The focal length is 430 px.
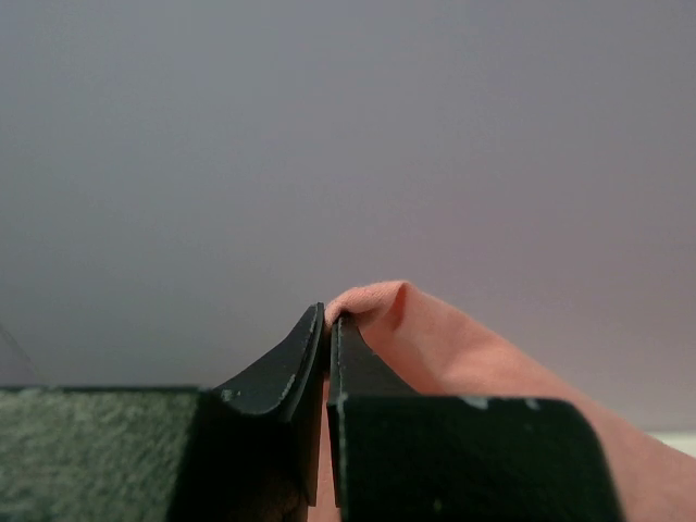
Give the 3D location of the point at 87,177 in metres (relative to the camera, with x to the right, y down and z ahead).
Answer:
(-0.190, -0.063, 0.309)

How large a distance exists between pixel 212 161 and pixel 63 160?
118 millimetres

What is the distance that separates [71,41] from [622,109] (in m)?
0.32

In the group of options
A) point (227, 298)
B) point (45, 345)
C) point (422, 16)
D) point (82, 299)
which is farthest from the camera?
point (45, 345)

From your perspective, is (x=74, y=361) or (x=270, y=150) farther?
(x=74, y=361)

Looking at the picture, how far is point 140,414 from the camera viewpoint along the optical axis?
0.105 feet

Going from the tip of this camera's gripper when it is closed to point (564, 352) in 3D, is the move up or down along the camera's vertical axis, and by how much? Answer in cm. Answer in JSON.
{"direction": "down", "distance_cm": 4.8}

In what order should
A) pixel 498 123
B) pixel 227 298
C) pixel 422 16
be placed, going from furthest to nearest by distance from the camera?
1. pixel 227 298
2. pixel 498 123
3. pixel 422 16

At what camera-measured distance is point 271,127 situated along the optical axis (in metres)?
0.26

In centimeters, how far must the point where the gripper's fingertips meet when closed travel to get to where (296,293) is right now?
18.3

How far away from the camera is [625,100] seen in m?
0.22

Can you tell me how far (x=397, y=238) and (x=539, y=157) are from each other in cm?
9.9

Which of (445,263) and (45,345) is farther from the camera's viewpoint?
(45,345)

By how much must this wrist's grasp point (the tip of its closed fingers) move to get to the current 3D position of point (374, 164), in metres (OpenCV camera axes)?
(0.023, -0.079, 0.114)

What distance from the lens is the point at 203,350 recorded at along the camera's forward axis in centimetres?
38.6

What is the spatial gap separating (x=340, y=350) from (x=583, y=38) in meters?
0.21

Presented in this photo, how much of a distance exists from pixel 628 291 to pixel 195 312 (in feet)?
1.07

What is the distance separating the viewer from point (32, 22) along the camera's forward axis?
0.840 feet

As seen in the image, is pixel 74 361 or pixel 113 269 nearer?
pixel 113 269

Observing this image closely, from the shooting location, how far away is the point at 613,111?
0.731ft

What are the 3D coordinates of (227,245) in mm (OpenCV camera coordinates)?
(-88, -14, 317)

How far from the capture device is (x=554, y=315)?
296 mm

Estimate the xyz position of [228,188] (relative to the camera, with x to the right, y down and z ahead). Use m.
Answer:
(-0.080, -0.051, 0.291)

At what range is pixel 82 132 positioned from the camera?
29.0 centimetres

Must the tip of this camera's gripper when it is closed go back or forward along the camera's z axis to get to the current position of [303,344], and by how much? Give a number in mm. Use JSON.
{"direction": "back", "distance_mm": 45}

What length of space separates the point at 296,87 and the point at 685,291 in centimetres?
27.4

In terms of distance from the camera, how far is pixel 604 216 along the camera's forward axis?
0.830 ft
